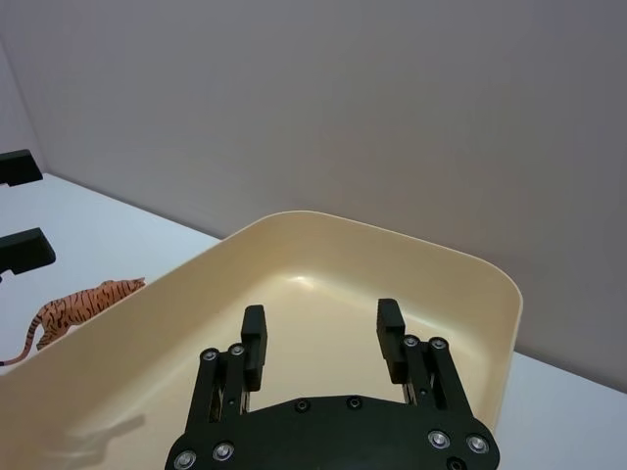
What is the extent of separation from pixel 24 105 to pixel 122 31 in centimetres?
33.9

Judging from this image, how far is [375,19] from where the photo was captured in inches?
11.10

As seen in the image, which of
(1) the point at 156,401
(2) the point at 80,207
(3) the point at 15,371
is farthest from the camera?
(2) the point at 80,207

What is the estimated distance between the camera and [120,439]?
0.883ft

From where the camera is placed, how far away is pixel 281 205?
429 millimetres

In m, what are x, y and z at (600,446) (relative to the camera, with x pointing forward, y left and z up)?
(0.265, -0.199, -0.147)

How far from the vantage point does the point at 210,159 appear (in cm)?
45.6

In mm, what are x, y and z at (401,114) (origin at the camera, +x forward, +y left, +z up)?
(305, -70, 96)

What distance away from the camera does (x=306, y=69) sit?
1.091 feet

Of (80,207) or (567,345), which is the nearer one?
(567,345)

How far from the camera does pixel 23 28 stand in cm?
54.1

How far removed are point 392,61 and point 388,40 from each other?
0.015m

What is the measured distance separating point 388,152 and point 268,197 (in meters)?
0.158

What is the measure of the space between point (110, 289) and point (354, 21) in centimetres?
30.2

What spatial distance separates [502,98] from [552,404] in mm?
232

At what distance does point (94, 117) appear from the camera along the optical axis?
0.549 metres

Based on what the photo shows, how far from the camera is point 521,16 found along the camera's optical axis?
23.4cm

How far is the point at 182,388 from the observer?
0.306m

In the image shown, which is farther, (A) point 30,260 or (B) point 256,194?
(B) point 256,194

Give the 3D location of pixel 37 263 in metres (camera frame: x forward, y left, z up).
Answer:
(0.189, 0.136, -0.014)

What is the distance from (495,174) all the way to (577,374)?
187 millimetres

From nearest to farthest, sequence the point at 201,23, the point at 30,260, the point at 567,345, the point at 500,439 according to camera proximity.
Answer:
the point at 30,260 < the point at 500,439 < the point at 567,345 < the point at 201,23

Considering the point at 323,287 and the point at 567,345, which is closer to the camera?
the point at 567,345
